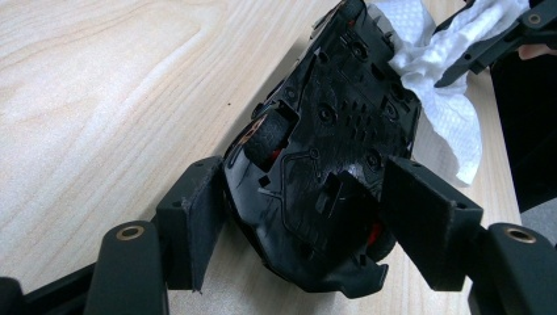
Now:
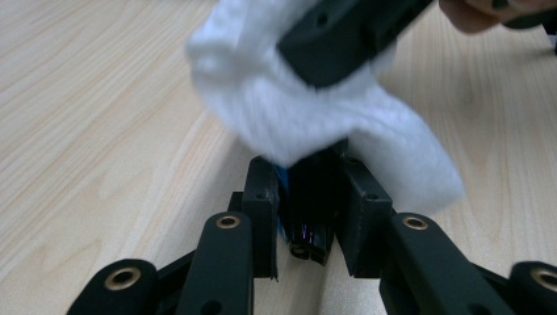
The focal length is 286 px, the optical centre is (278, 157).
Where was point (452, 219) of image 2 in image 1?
hidden
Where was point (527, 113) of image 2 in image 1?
hidden
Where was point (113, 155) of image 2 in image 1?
[36, 64]
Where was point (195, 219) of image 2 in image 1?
[146, 183]
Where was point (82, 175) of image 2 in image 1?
out of view
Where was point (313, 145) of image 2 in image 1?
moved
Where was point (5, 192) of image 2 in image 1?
out of view
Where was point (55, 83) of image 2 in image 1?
out of view
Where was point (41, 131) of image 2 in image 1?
out of view
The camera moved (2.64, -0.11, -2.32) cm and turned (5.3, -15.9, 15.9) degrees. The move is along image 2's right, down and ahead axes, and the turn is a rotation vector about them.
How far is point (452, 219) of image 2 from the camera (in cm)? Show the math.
Same point in image 1: hidden, so can't triangulate
Estimated depth ≈ 13.3 cm
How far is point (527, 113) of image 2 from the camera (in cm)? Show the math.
Same point in image 1: hidden, so can't triangulate
Estimated depth ≈ 17.6 cm
